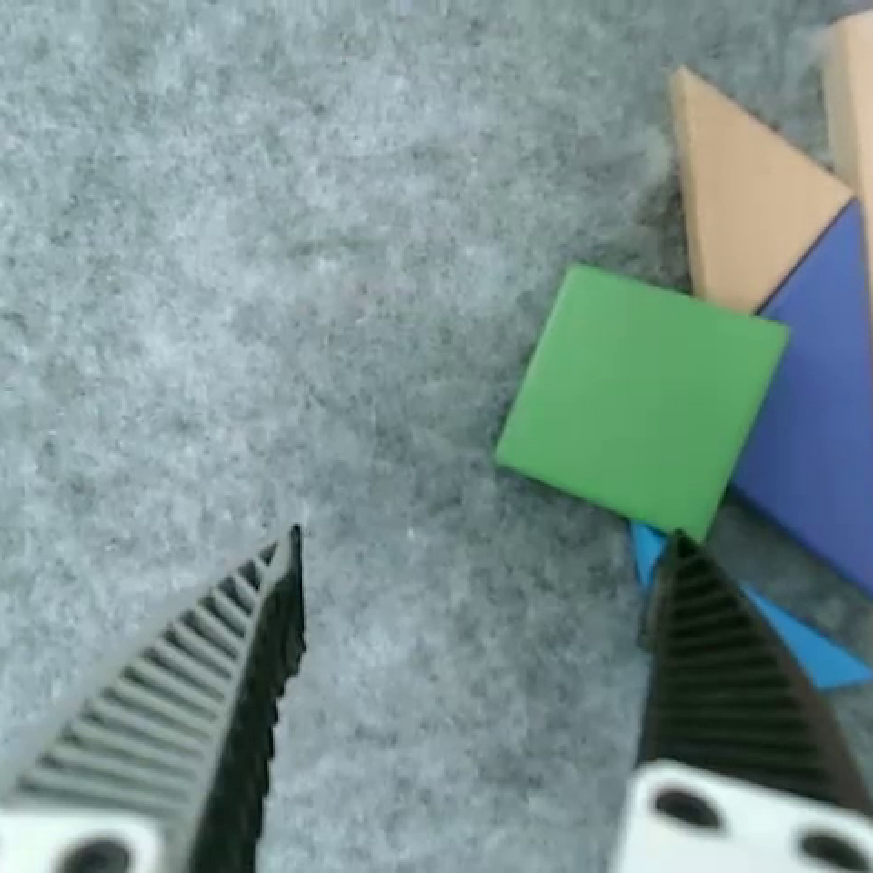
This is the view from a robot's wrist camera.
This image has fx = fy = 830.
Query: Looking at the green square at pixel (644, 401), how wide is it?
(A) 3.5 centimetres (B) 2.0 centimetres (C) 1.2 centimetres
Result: A
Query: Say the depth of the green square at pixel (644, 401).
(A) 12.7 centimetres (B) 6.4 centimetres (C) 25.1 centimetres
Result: A
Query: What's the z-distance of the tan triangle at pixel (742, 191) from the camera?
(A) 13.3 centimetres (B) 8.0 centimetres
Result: A
